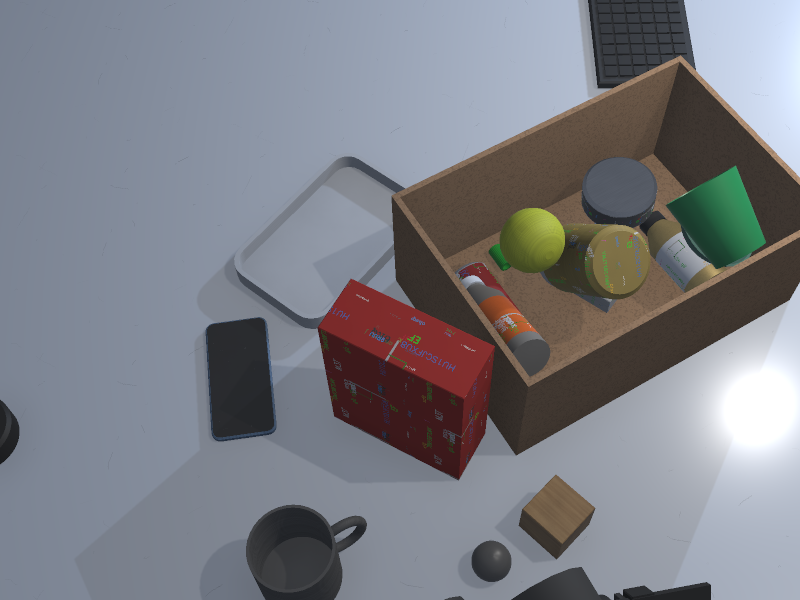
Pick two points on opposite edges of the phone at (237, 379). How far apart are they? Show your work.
True size ≈ 7.1 cm
Edge pixels: (208, 382), (271, 376)
Size in pixels = √((271 - 208)² + (382 - 376)²) = 63 px
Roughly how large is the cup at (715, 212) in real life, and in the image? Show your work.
True size ≈ 8.8 cm
Edge pixels: (700, 185), (740, 258)
Size in pixels = √((740 - 700)² + (258 - 185)²) = 83 px
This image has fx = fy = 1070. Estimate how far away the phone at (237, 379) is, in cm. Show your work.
Distance = focal length × true size / size in pixels = 1070 × 7.1 / 63 = 120.6 cm
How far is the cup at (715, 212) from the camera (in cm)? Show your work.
Distance = focal length × true size / size in pixels = 1070 × 8.8 / 83 = 113.4 cm
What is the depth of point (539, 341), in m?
1.07
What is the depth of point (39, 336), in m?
1.24
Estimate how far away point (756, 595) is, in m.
1.07
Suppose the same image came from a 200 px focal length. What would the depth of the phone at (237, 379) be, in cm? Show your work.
Distance = focal length × true size / size in pixels = 200 × 7.1 / 63 = 22.5 cm
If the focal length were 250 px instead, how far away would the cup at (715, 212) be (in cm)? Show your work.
Distance = focal length × true size / size in pixels = 250 × 8.8 / 83 = 26.5 cm
